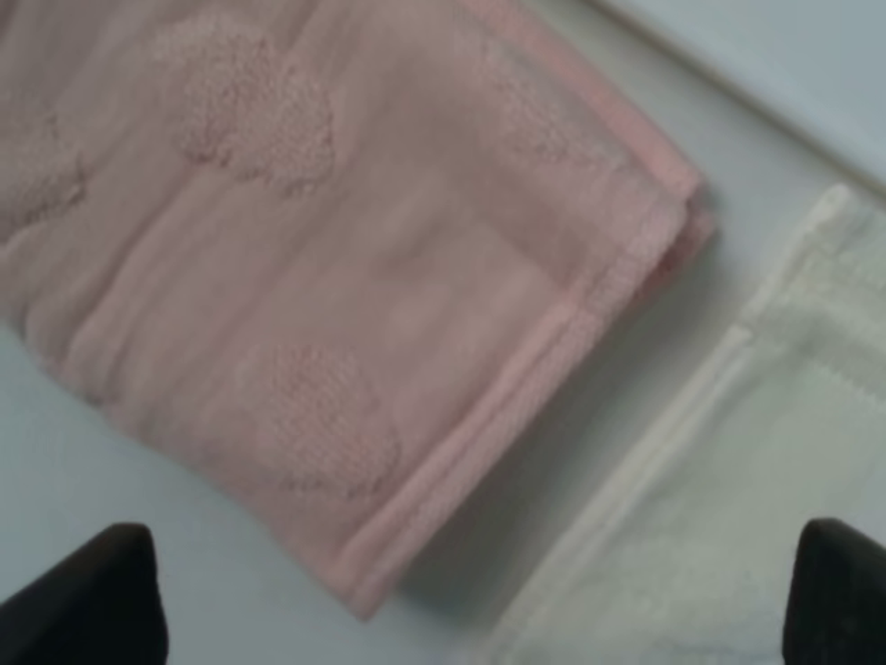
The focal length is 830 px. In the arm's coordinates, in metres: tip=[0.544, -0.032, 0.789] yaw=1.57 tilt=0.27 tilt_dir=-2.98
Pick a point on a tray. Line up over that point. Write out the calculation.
Tray: at (777, 57)
Where the gripper would land: (473, 458)
Gap right in the image ≈ 0.067 m
Gap up in the image ≈ 0.083 m
Image right, in the arm's axes = (cos(yaw), sin(yaw)) = (cos(1.57), sin(1.57)) = (0.001, 1.000)
Image up, in the arm's axes = (-sin(yaw), cos(yaw)) = (-1.000, 0.001)
Move = gap right * image right + gap up * image up = 0.067 * (0.001, 1.000) + 0.083 * (-1.000, 0.001) = (-0.083, 0.067) m
Goal = tip + move = (0.544, -0.032) + (-0.083, 0.067) = (0.461, 0.035) m
Distance to move = sqrt((-0.083)^2 + 0.067^2) = 0.107 m
Lined up to begin with (within 0.02 m)? 0.107 >= 0.02, so no
